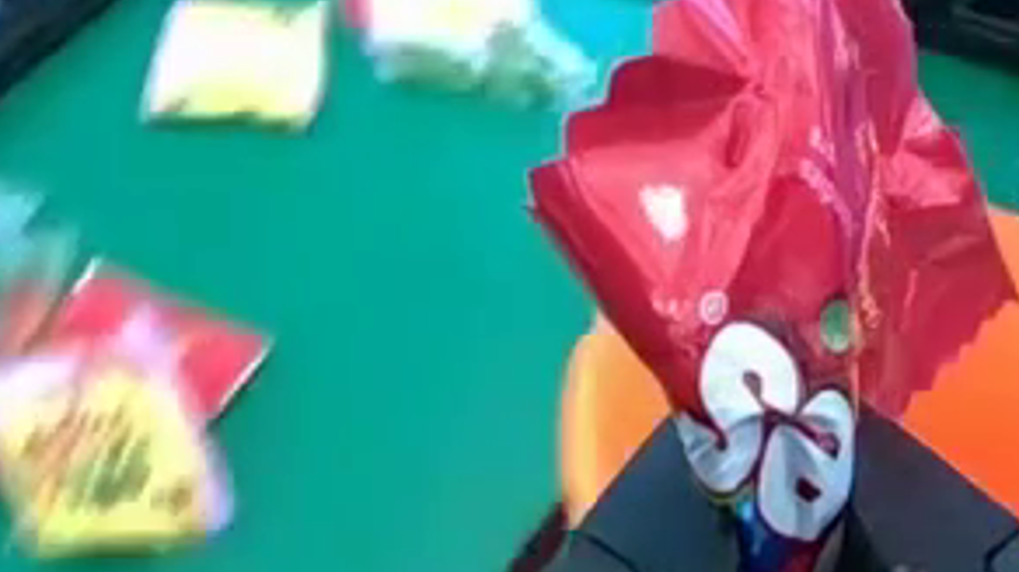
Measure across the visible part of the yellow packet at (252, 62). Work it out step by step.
Physical size ≈ 7.6 cm
Endpoints: (153, 57), (324, 66)
Size in pixels = √((324 - 153)² + (66 - 57)²) = 171 px
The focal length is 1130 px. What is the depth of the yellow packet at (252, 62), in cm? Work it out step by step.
Distance from the camera = focal length · physical size / size in pixels = 1130 · 7.6 / 171 = 50.2 cm
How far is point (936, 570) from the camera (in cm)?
6.8
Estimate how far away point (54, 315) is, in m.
0.400
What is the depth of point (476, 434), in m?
0.400
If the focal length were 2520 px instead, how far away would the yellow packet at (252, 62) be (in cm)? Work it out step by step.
Distance from the camera = focal length · physical size / size in pixels = 2520 · 7.6 / 171 = 112.0 cm
